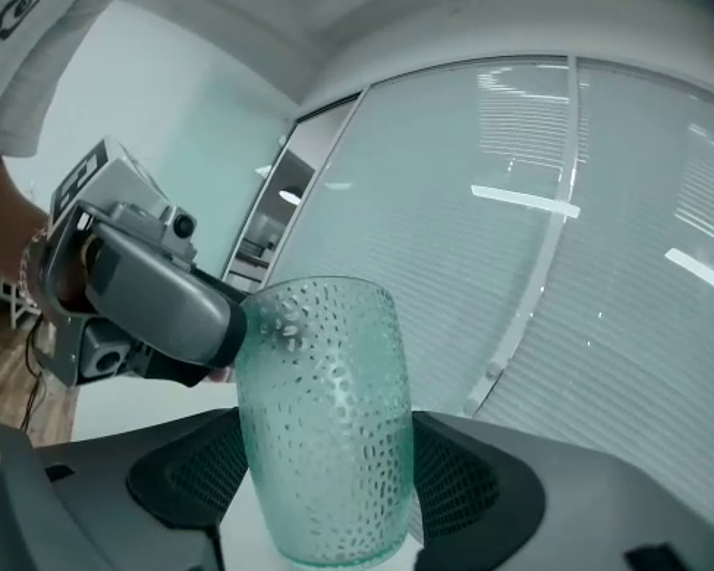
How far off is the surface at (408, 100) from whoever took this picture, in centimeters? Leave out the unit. 90.0
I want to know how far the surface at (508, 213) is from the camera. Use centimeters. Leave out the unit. 54.1
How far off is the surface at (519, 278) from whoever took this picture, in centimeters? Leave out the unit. 48.6
